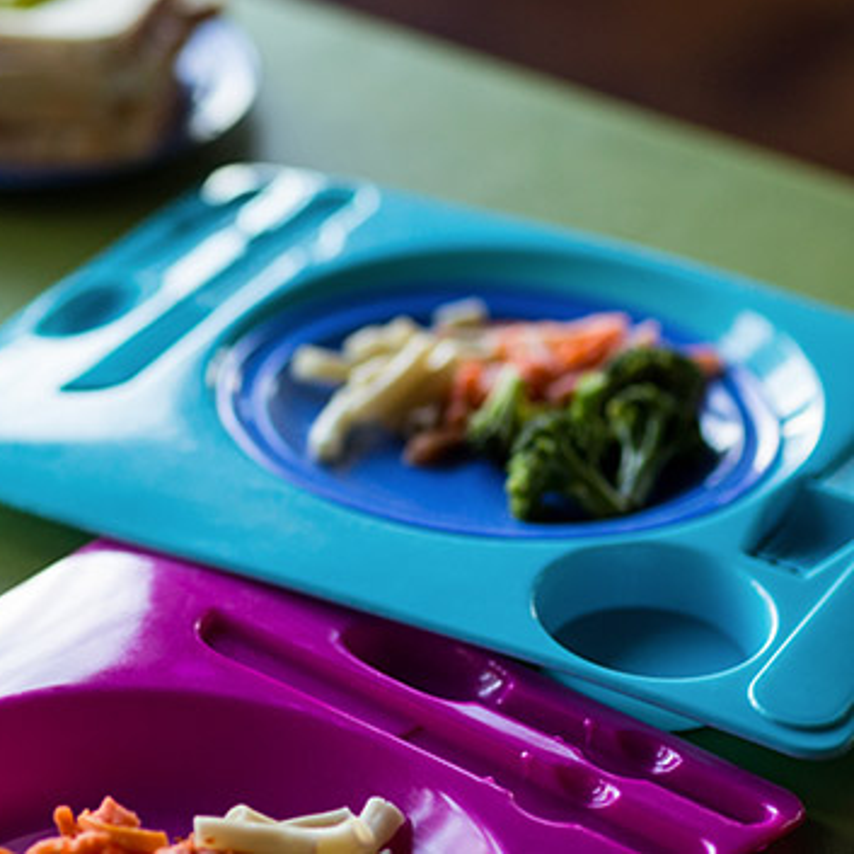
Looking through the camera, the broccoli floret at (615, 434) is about 101.4 cm away.
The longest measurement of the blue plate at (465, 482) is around 19.2 cm.
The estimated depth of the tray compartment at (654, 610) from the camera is 96.3 cm.
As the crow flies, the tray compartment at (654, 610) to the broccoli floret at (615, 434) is 7.5 cm.
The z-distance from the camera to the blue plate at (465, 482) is 102.4 cm.
